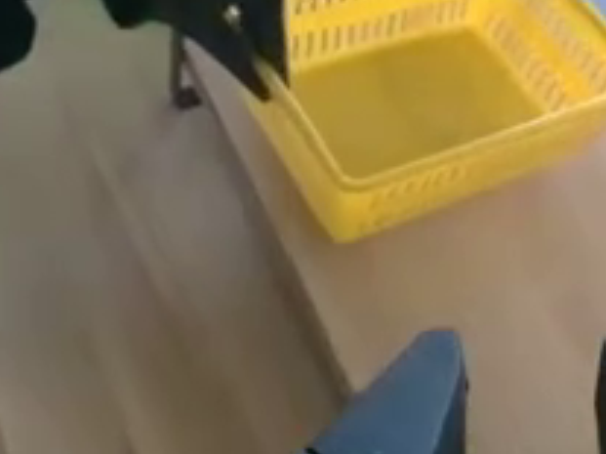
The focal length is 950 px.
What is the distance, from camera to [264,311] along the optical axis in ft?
1.395

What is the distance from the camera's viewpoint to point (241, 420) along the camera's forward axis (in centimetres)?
39.8

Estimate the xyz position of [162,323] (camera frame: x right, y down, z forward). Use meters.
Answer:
(-0.057, 0.040, 0.415)

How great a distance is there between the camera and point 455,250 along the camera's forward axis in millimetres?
415

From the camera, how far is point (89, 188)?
44.5 cm

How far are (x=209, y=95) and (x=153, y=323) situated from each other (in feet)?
0.408

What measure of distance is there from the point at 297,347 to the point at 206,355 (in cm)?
3.9

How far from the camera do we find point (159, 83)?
48.3 cm

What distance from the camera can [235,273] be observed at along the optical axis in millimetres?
433

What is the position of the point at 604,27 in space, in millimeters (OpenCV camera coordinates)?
(148, -98, 450)

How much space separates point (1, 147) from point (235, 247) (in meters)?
0.113

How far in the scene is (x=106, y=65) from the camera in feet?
1.585

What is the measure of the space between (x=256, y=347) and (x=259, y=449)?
0.045 meters

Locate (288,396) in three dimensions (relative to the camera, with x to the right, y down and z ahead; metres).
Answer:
(-0.004, 0.071, 0.406)

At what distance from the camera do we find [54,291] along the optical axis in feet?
1.362

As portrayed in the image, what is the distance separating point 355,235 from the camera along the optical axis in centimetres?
40.7
